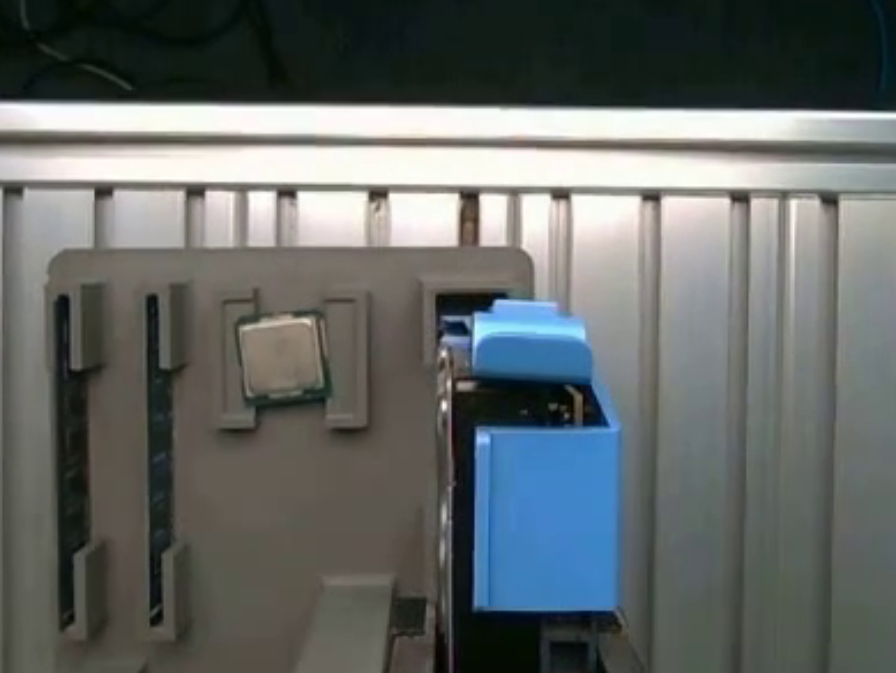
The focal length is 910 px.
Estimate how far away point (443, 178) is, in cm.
40.0
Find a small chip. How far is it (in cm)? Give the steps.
Location: (282, 344)
Edges: (278, 315), (287, 402)
Size in pixels = sqrt((287 - 278)^2 + (402 - 315)^2) = 87 px
Physical size: about 3.7 cm
Depth = focal length * physical size / size in pixels = 910 * 3.7 / 87 = 38.7 cm
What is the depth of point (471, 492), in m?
0.12
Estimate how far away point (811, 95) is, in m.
1.25
